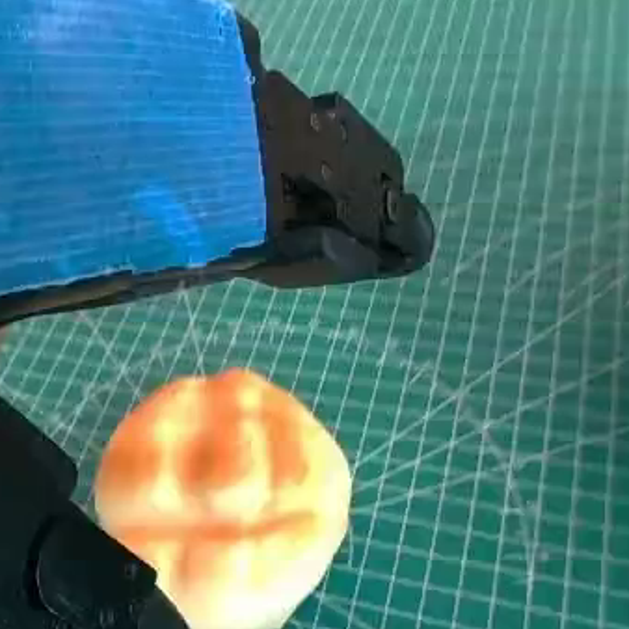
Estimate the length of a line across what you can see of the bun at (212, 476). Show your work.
True span ~ 7.4 cm
Edge pixels: (146, 397), (309, 592)
Span in pixels = sqrt((309 - 146)**2 + (592 - 397)**2) = 254 px
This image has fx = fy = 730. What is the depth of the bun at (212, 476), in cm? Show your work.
Depth = focal length * true span / span in pixels = 730 * 7.4 / 254 = 21.3 cm
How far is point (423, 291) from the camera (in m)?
0.28
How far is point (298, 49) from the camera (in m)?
0.38
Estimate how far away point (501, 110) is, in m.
0.33
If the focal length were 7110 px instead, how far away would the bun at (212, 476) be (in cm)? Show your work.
Depth = focal length * true span / span in pixels = 7110 * 7.4 / 254 = 207.1 cm
